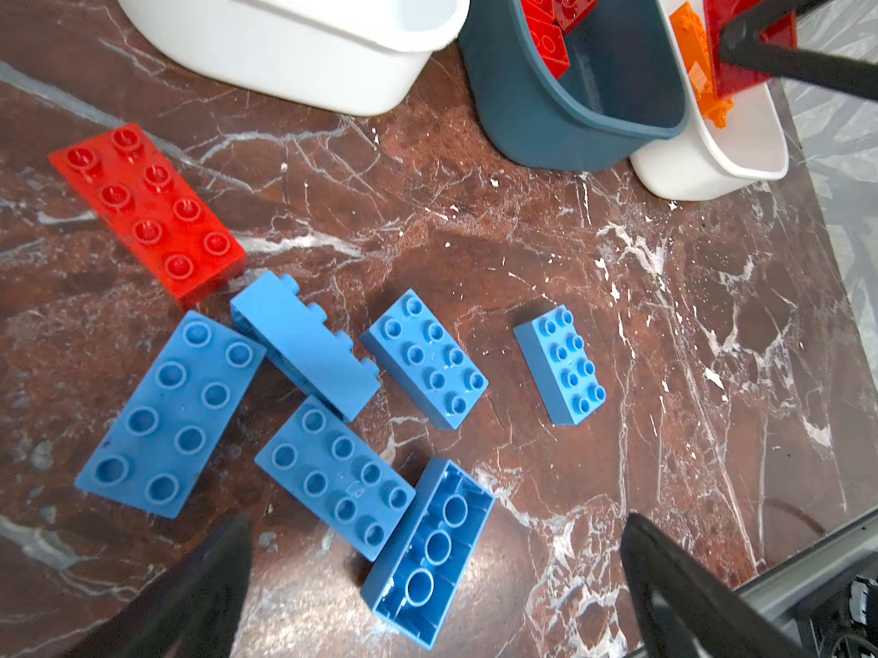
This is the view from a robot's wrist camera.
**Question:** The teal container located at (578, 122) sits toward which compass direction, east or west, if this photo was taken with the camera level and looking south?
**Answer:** west

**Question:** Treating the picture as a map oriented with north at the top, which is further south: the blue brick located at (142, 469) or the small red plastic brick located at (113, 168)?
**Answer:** the blue brick

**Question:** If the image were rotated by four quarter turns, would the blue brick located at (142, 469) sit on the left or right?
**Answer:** left

